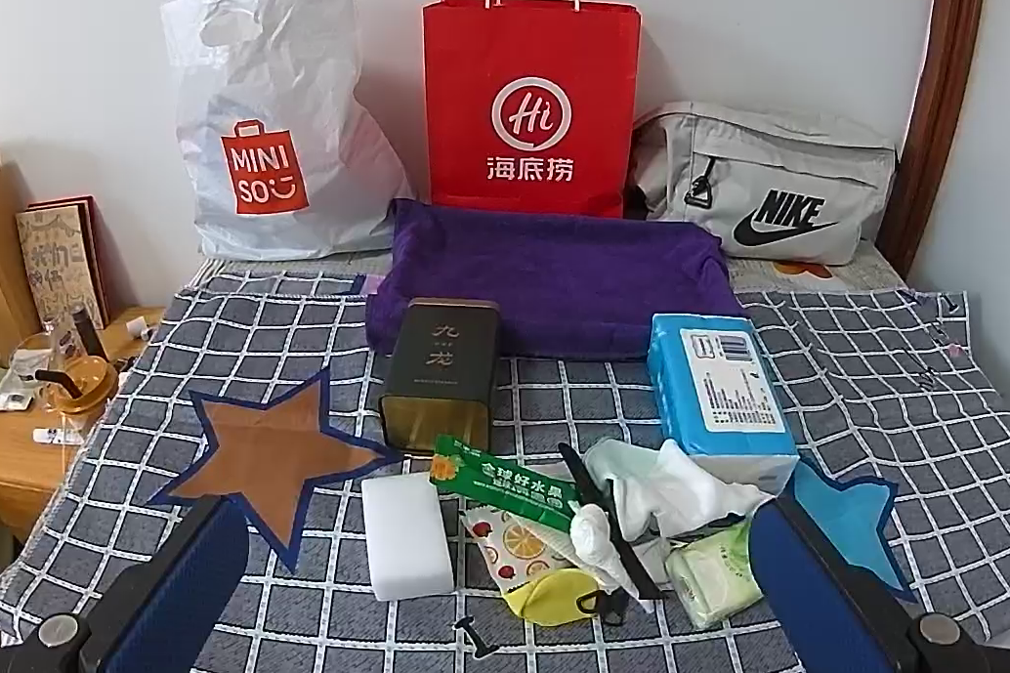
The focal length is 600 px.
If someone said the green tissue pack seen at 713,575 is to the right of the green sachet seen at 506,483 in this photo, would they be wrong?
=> no
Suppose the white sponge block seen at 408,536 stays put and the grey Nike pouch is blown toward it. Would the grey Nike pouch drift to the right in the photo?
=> no
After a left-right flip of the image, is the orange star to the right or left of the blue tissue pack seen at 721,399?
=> right
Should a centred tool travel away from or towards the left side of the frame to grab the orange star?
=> towards
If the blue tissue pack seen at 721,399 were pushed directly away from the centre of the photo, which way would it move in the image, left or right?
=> right
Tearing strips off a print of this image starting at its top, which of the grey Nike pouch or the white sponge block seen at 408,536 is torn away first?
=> the grey Nike pouch
